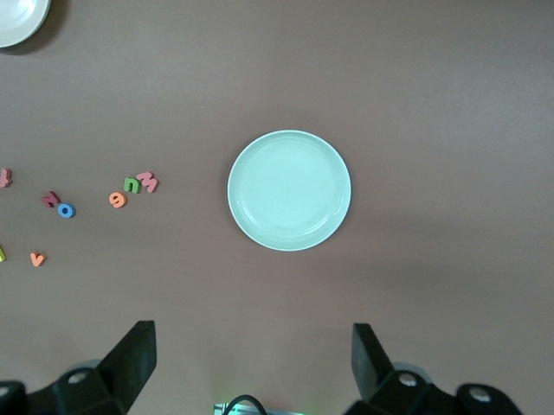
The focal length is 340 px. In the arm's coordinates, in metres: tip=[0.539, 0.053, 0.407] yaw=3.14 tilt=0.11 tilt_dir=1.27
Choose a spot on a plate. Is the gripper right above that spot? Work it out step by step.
Plate: pixel (289, 179)
Going straight down, the gripper lands at: (277, 191)
Gap right in the picture: about 0.019 m
Gap up in the picture: about 0.020 m
Picture right, in the arm's axes = (cos(yaw), sin(yaw)) = (cos(3.14), sin(3.14)) = (-1.000, 0.002)
Picture up, in the arm's axes = (-sin(yaw), cos(yaw)) = (-0.002, -1.000)
Move = gap right * picture right + gap up * picture up = 0.019 * (-1.000, 0.002) + 0.020 * (-0.002, -1.000) = (-0.019, -0.020) m
New position = tip + move = (0.539, 0.053) + (-0.019, -0.020) = (0.520, 0.033) m
Distance to move = sqrt((-0.019)^2 + (-0.020)^2) = 0.028 m
Lined up (within 0.02 m)? 0.028 >= 0.02, so no
